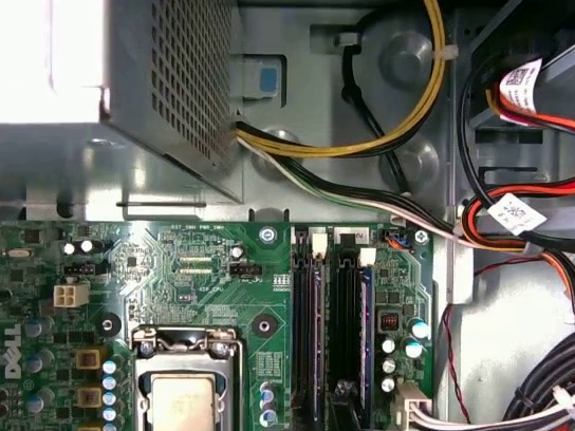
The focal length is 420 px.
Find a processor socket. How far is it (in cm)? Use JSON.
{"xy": [183, 398], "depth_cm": 19.4}
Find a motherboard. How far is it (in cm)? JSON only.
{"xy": [122, 342], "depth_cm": 19.8}
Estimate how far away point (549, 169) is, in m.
0.203
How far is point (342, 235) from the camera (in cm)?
19.1
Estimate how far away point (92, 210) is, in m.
0.205
